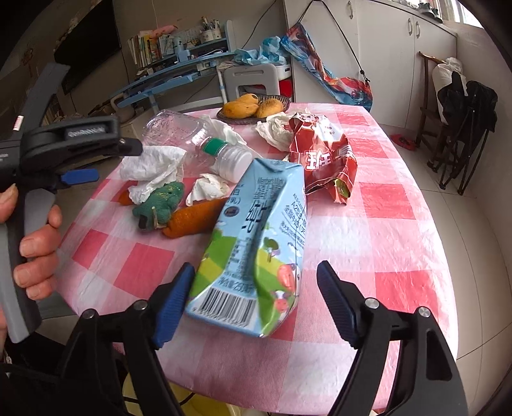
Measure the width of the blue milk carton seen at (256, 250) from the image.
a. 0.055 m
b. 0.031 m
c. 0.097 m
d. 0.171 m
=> a
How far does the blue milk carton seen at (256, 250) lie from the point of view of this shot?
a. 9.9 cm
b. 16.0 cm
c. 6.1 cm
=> a
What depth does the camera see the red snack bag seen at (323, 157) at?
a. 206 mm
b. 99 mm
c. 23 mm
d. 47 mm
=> a
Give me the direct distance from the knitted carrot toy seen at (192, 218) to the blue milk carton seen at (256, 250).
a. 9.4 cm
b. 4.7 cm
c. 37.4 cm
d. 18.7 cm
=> a
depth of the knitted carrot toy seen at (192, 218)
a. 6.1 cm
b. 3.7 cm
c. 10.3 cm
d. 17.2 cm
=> d
